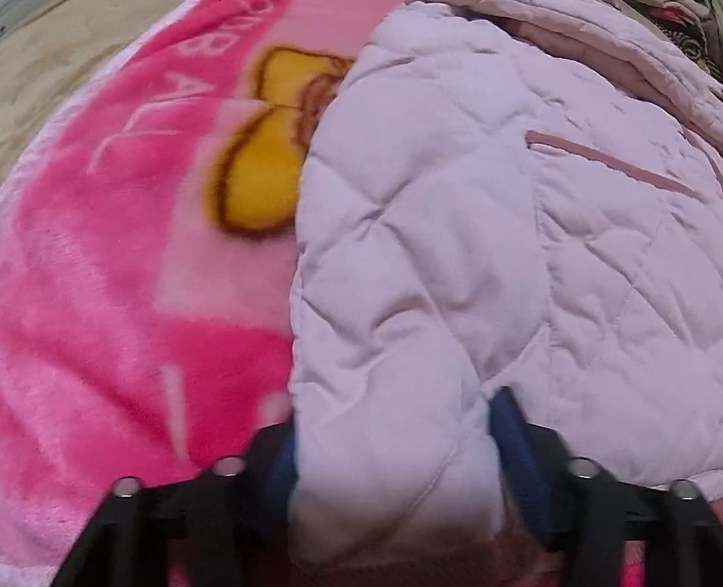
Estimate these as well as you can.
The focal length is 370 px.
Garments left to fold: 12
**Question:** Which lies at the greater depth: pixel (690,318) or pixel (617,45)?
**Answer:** pixel (617,45)

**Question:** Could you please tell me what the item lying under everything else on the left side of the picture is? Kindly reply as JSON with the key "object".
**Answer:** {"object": "pink blanket"}

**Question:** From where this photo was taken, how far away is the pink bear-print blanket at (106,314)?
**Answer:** 4.6 inches

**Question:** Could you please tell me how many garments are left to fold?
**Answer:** There are 12 garments left to fold.

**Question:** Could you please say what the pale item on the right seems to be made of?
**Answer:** It seems to be made of quilted, padded fabric.

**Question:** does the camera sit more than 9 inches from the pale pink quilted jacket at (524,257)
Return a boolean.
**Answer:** false

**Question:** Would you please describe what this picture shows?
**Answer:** A two-fingered gripper is at a pale pinkish-lilac quilted garment that lies on a bright pink blanket with a yellow and brown cartoon print and pale lettering.

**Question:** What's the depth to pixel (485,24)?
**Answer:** 8.7 inches

